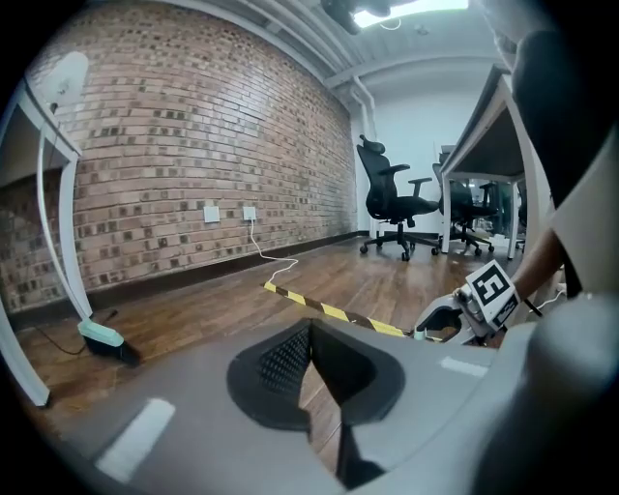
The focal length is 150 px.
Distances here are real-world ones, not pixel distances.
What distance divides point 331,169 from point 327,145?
32.0 centimetres

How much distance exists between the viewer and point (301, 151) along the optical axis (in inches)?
50.51

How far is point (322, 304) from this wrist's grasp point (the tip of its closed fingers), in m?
0.44

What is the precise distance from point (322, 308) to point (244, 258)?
26.70 inches

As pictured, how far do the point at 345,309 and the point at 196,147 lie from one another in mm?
1117

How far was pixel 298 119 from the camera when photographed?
1204 mm

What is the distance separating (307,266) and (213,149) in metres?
0.96

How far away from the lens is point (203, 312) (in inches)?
17.74

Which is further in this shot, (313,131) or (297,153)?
(313,131)

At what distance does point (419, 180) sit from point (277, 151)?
4.419ft

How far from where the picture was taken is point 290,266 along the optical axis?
97.2cm

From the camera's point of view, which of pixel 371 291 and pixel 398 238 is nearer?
pixel 371 291

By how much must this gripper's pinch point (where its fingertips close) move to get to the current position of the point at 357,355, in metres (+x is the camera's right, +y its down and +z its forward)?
(0.015, -0.002, -0.052)

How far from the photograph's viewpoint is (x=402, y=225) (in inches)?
46.05

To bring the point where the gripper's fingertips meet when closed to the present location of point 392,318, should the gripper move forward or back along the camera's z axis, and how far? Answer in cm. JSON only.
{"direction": "forward", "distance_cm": 28.0}

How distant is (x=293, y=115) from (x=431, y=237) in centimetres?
241.6

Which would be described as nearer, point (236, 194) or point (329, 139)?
point (236, 194)

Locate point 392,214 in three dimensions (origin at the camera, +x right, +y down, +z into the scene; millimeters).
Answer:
(674, -266, 1086)

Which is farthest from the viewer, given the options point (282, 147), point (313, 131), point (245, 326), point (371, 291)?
point (313, 131)

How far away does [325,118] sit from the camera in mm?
1559

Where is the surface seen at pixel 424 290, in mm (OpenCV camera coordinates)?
(491, 189, 519)

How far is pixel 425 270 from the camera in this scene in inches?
28.88

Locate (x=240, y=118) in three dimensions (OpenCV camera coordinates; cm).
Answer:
(-49.2, -91.2, 77.9)

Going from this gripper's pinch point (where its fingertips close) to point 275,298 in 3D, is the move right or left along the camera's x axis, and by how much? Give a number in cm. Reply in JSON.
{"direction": "left", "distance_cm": 14.9}

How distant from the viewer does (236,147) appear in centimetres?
80.9

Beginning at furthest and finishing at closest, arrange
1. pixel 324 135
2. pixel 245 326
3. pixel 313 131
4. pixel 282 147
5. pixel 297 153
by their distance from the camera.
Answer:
pixel 324 135 > pixel 313 131 > pixel 297 153 > pixel 282 147 > pixel 245 326

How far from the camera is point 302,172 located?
1325mm
